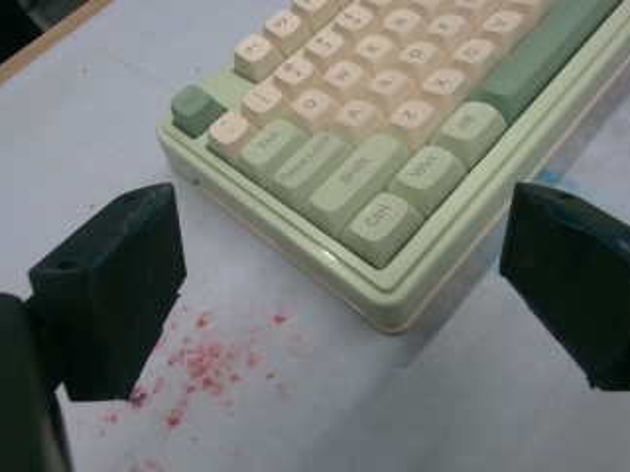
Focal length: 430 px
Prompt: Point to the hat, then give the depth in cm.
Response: I can't find the hat in this picture.

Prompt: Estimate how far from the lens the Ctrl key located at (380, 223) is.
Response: 13.3 centimetres

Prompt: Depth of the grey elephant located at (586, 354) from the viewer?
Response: This image doesn't seem to have a grey elephant in it.

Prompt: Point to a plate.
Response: I can't spot any plate.

